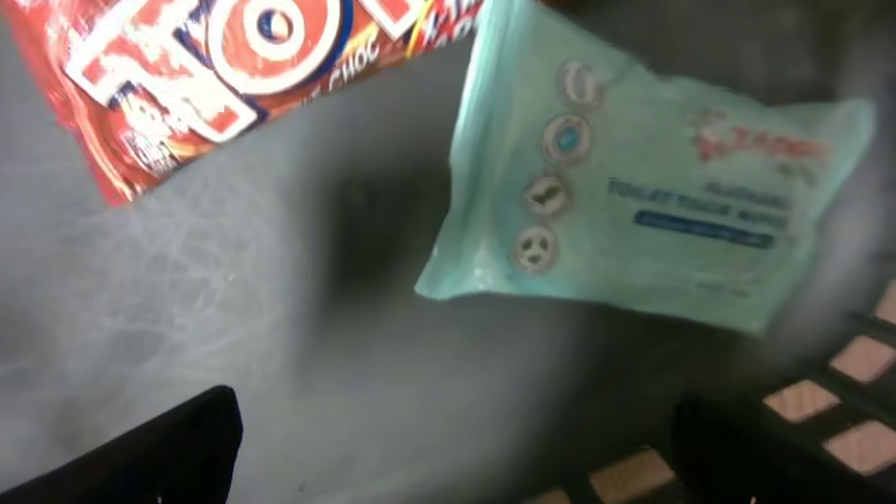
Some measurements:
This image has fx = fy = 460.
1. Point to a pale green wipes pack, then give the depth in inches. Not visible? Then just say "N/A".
(651,196), 5.0 inches
